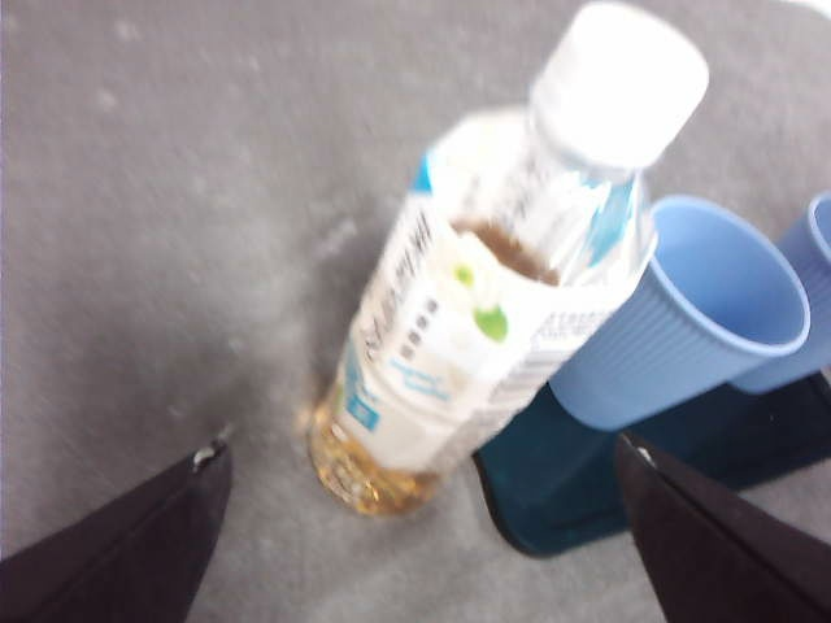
Input: Next target the white cap: what gripper-frame move gets the fingertips there?
Output: 35 millimeters to the right; 72 millimeters up; 13 millimeters forward.
Input: What move in the gripper's own frame would carry the fingertips to the bottle?
Output: 21 millimeters to the right; 39 millimeters up; 30 millimeters forward.
